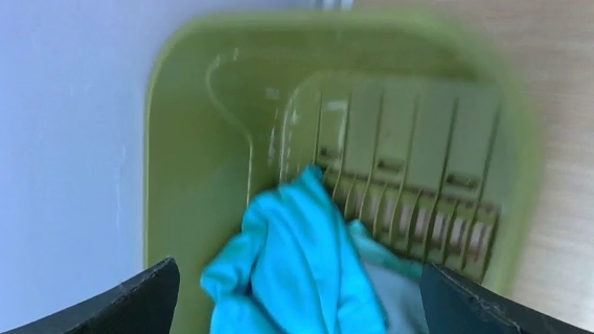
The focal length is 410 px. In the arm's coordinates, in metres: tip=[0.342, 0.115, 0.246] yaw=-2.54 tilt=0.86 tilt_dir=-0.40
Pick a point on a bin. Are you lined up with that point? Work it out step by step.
Bin: at (412, 115)
Where the gripper would land, going straight down: (448, 198)
Error right in the image: about -0.032 m
Error up in the image: about 0.065 m
Image right, in the arm's axes = (cos(yaw), sin(yaw)) = (cos(-2.54), sin(-2.54)) = (-0.824, -0.566)
Image up, in the arm's axes = (-sin(yaw), cos(yaw)) = (0.566, -0.824)
Move = error right * image right + error up * image up = -0.032 * (-0.824, -0.566) + 0.065 * (0.566, -0.824) = (0.063, -0.035) m
Target = tip + move = (0.342, 0.115) + (0.063, -0.035) = (0.405, 0.080) m
Length of the move = sqrt(0.063^2 + (-0.035)^2) = 0.072 m
Lined up (within 0.02 m)? 0.072 >= 0.02, so no
